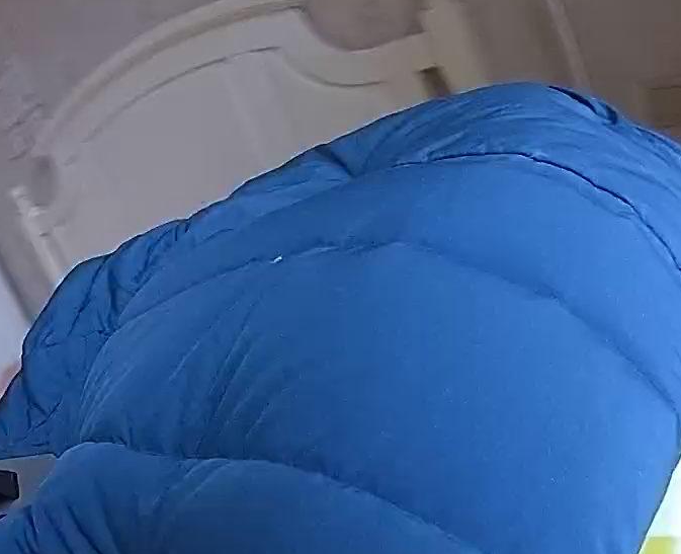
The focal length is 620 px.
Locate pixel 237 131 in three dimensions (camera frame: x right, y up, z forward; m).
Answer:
(-0.246, 0.366, 1.492)

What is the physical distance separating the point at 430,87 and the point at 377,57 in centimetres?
12.9

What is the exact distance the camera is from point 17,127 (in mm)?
1776

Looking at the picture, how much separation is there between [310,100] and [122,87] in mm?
573

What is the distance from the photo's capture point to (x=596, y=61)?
1037 mm

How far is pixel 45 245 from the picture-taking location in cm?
189.9

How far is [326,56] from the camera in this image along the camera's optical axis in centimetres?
130.6

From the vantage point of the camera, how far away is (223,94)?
1.466 meters

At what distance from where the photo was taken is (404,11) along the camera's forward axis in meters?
1.187

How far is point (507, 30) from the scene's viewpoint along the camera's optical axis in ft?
3.607

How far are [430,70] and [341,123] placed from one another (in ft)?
0.800

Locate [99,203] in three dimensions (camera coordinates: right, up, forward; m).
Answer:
(-0.722, 0.252, 1.798)

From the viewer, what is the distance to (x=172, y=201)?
167.8 cm

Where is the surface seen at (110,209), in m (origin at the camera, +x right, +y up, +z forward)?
(-0.683, 0.229, 1.791)

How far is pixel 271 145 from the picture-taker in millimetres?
1465
